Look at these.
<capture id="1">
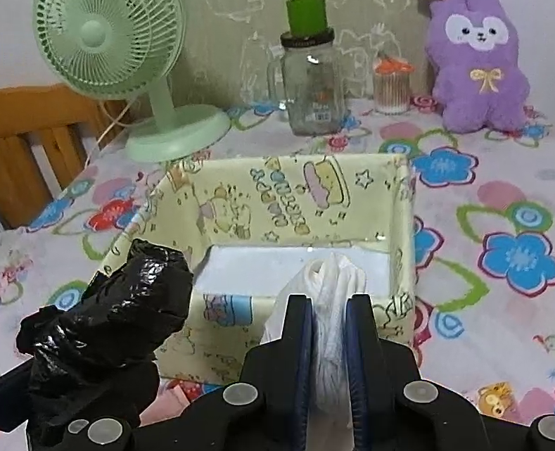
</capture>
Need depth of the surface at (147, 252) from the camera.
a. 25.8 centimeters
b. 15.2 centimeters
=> b. 15.2 centimeters
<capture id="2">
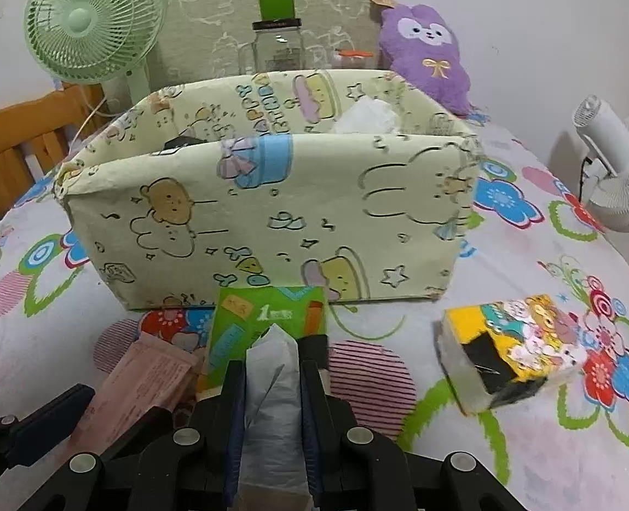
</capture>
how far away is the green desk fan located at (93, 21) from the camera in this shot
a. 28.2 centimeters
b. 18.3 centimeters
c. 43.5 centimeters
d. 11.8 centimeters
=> a. 28.2 centimeters
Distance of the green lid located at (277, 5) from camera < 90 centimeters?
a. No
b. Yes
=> b. Yes
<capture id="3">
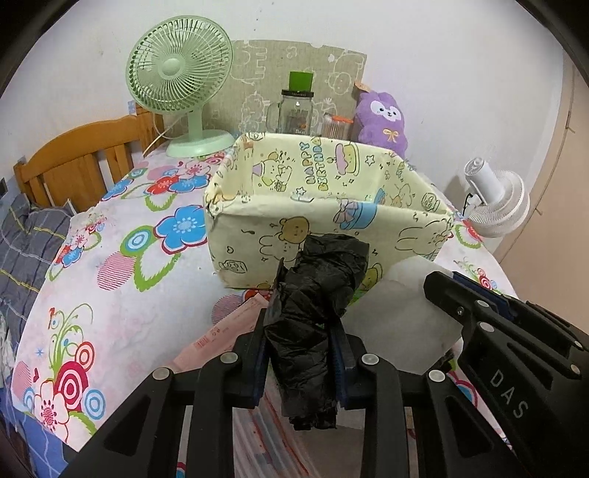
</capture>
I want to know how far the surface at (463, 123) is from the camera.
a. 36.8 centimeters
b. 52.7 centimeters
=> b. 52.7 centimeters
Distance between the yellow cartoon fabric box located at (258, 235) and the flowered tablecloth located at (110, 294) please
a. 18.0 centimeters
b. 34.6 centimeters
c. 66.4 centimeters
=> a. 18.0 centimeters
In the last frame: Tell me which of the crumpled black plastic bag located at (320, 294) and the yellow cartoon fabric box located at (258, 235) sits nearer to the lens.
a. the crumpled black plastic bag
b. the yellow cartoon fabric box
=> a. the crumpled black plastic bag
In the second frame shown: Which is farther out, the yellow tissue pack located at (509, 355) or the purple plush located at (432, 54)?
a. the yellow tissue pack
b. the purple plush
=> b. the purple plush
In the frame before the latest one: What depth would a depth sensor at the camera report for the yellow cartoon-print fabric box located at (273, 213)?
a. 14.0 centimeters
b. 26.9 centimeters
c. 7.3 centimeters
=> a. 14.0 centimeters
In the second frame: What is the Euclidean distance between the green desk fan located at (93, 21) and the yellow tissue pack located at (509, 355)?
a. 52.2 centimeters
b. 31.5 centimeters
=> a. 52.2 centimeters
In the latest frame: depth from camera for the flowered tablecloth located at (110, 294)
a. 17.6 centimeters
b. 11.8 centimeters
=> a. 17.6 centimeters
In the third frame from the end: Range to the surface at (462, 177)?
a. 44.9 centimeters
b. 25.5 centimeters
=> a. 44.9 centimeters
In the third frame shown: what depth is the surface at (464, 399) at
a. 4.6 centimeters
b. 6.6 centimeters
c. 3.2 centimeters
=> a. 4.6 centimeters
